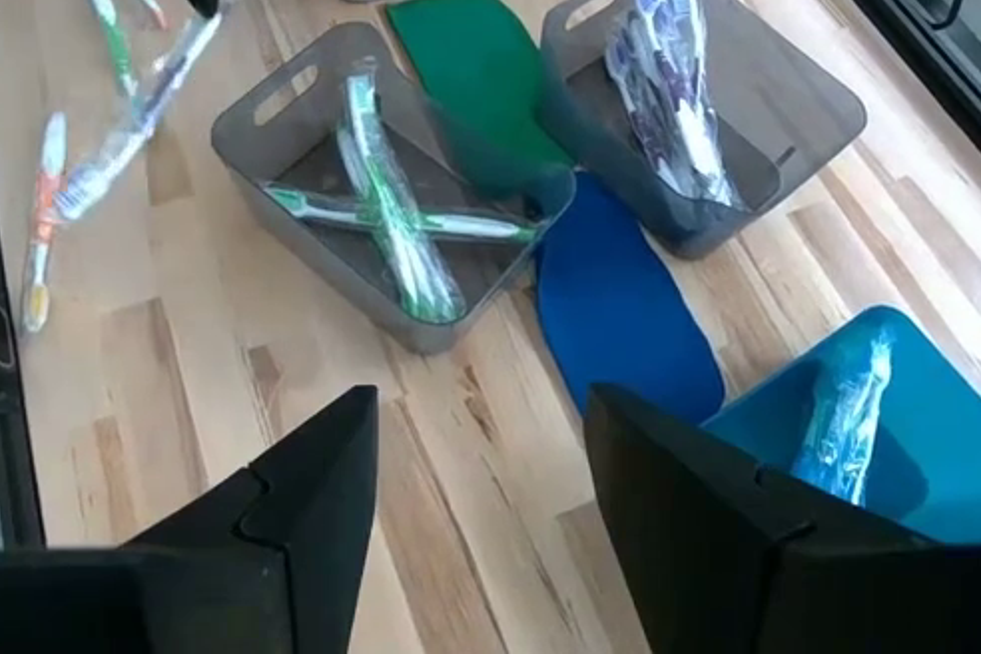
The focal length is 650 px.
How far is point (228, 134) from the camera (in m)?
0.398
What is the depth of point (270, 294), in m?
0.439
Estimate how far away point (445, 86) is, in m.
0.514
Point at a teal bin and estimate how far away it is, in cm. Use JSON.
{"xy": [958, 481], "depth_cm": 38.6}
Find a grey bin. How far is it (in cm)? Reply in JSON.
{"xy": [788, 112], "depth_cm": 46.5}
